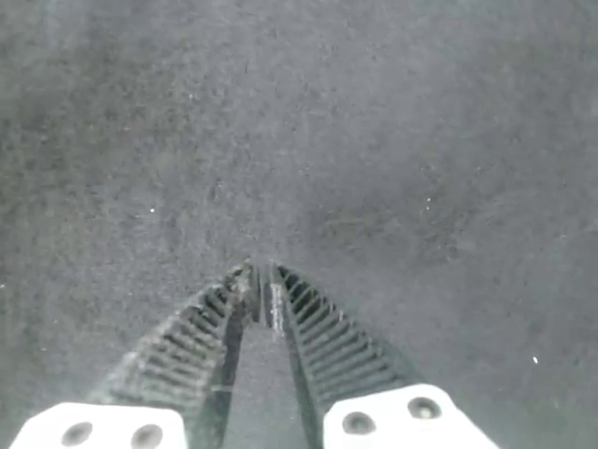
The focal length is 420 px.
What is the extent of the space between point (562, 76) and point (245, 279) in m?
0.120

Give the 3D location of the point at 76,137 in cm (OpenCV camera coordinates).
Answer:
(-6.9, -2.6, 13.5)

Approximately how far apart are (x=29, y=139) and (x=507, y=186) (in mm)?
158

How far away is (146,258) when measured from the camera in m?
0.145

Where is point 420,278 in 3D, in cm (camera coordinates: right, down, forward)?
(4.5, 2.1, 15.2)

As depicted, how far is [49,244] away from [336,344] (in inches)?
4.14

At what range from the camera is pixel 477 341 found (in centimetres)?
15.9

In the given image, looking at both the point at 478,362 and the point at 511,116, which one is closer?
the point at 511,116

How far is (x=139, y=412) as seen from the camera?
0.245 ft

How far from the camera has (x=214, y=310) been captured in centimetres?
10.5

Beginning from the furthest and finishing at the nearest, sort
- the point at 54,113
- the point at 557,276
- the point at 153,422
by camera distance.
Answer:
the point at 557,276 > the point at 54,113 > the point at 153,422

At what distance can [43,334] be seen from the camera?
150 millimetres

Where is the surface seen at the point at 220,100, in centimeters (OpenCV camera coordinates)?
(-2.3, -3.7, 13.4)

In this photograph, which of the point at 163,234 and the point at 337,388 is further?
the point at 163,234

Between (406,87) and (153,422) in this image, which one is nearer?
(153,422)

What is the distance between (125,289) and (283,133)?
0.076m

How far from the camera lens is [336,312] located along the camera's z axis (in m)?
0.105

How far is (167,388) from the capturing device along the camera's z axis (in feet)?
0.269

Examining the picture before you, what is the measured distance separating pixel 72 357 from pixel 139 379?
0.086 meters

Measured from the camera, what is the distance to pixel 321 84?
134 mm

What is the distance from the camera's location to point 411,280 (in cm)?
15.2

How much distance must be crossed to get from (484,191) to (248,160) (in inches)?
3.18

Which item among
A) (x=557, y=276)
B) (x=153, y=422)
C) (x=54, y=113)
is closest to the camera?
(x=153, y=422)
